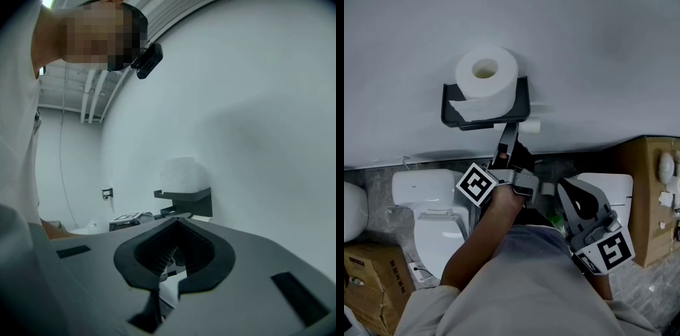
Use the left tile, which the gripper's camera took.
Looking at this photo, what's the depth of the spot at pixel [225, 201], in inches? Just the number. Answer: 9.6
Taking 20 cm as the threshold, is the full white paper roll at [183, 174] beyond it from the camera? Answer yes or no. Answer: Yes.
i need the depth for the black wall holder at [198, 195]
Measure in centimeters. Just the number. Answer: 23.1
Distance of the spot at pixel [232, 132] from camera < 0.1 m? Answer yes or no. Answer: No.
